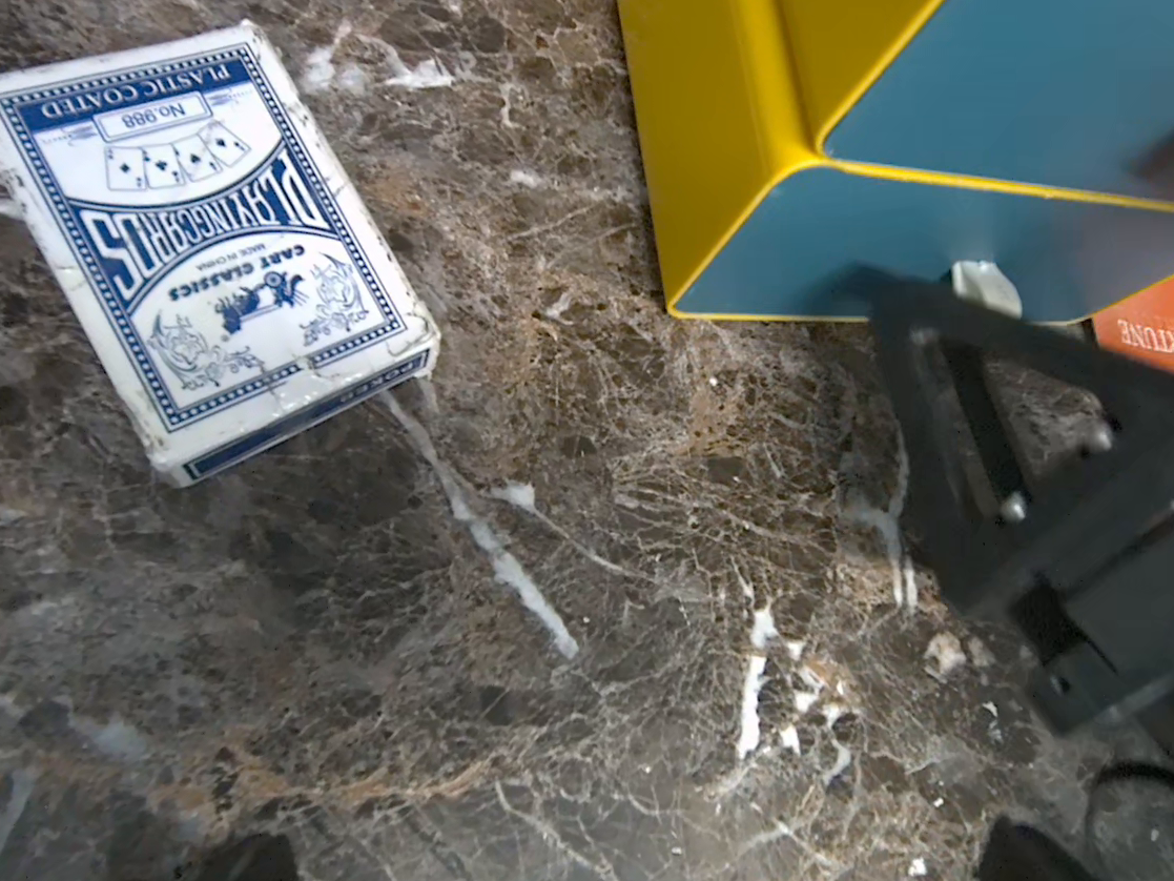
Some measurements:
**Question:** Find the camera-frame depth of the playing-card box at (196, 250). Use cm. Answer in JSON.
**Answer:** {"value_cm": 16.0}

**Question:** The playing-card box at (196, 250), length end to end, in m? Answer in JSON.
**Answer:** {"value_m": 0.094}

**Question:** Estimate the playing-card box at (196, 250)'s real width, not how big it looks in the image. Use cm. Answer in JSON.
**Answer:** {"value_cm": 6.6}

